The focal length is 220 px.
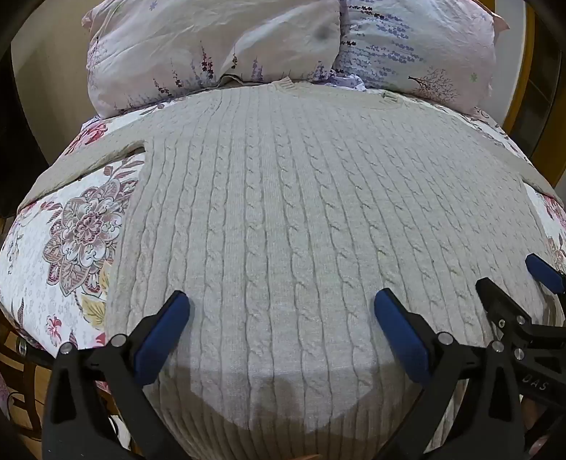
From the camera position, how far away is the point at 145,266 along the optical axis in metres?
0.090

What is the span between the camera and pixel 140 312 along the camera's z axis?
76 mm

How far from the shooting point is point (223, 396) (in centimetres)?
5.9

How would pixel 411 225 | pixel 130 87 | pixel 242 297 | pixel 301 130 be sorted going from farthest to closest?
pixel 130 87 > pixel 301 130 > pixel 411 225 > pixel 242 297

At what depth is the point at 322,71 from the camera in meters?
0.252

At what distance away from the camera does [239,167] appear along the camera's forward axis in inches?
5.19

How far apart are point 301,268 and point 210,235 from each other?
0.150ft

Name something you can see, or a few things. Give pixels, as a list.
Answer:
- floral quilt (67,227)
- beige cable-knit sweater (284,198)

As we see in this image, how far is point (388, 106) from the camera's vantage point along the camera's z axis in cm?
21.8

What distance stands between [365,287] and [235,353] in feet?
0.185

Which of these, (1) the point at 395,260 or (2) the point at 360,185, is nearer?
(1) the point at 395,260

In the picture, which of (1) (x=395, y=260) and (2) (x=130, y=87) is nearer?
(1) (x=395, y=260)

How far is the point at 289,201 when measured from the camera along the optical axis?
0.373 ft

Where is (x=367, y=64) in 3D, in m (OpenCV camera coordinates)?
(0.126, -0.252, 0.250)

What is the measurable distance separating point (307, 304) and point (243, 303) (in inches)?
0.96

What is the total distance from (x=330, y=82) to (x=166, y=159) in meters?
0.264

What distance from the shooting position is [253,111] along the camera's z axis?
7.41 inches

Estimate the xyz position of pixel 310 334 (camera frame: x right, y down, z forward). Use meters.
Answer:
(0.010, 0.038, 0.073)
